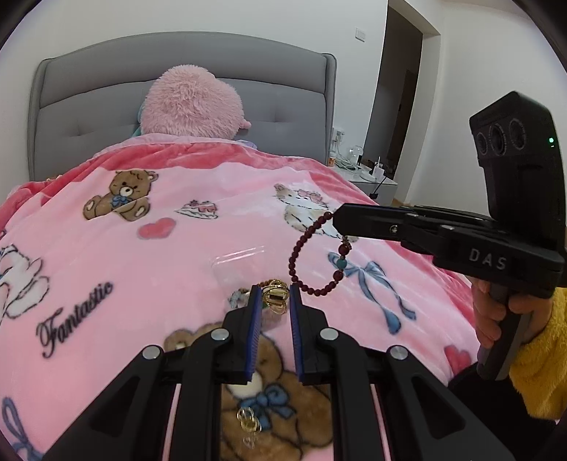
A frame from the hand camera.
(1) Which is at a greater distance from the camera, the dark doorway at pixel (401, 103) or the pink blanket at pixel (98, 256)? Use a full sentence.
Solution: Of the dark doorway at pixel (401, 103) and the pink blanket at pixel (98, 256), the one sitting further away is the dark doorway.
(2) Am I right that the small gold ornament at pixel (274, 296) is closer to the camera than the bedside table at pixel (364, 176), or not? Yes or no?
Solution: yes
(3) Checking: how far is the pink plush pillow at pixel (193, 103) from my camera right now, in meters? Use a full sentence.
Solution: From where the picture was taken, the pink plush pillow at pixel (193, 103) is about 0.650 m away.
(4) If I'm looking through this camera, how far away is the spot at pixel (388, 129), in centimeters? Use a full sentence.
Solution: The depth of the spot at pixel (388, 129) is 353.4 cm.
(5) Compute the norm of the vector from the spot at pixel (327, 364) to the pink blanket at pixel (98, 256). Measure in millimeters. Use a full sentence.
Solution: The distance separating the spot at pixel (327, 364) and the pink blanket at pixel (98, 256) is roughly 400 mm.
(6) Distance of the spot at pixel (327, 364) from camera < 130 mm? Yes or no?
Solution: yes
